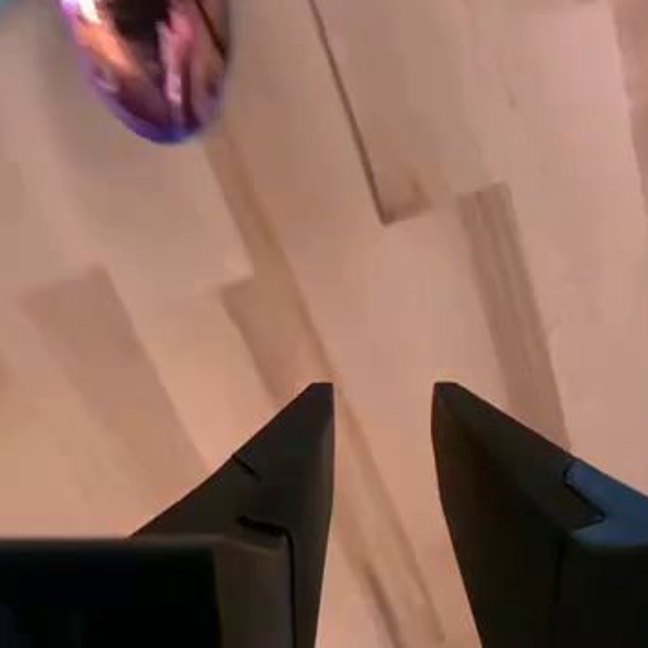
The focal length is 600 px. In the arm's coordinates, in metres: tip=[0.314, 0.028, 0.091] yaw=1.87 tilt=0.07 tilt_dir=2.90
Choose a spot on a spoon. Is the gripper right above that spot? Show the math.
Spoon: at (148, 28)
Going straight down, the gripper lands at: (362, 286)
Offset right in the picture ≈ -0.057 m
Offset up in the picture ≈ 0.074 m
Picture right, in the arm's axes = (cos(yaw), sin(yaw)) = (cos(1.87), sin(1.87)) = (-0.295, 0.956)
Picture up, in the arm's axes = (-sin(yaw), cos(yaw)) = (-0.956, -0.295)
Move = offset right · picture right + offset up · picture up = -0.057 · (-0.295, 0.956) + 0.074 · (-0.956, -0.295) = (-0.054, -0.076) m
Goal = tip + move = (0.314, 0.028) + (-0.054, -0.076) = (0.260, -0.048) m
Distance to move = √((-0.054)² + (-0.076)²) = 0.093 m
Lined up (within 0.02 m)? 0.093 ≥ 0.02, so no
